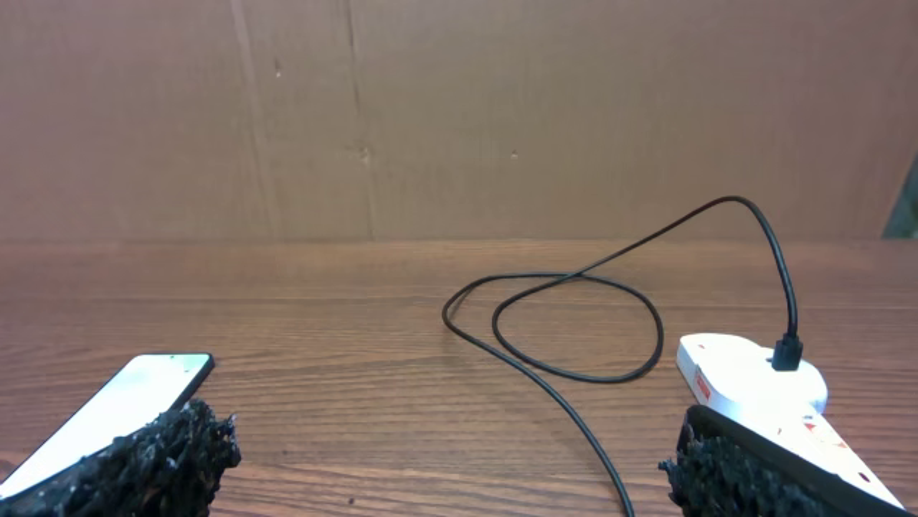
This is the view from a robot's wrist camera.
Moving the phone @ (x=151, y=387) horizontally to reach the black connector @ (x=789, y=346): right or left?
(1) left (2) right

2

Moving forward 76 millimeters, would the gripper's fingertips stop short of the black connector @ (x=789, y=346)?
(1) No (2) Yes

2

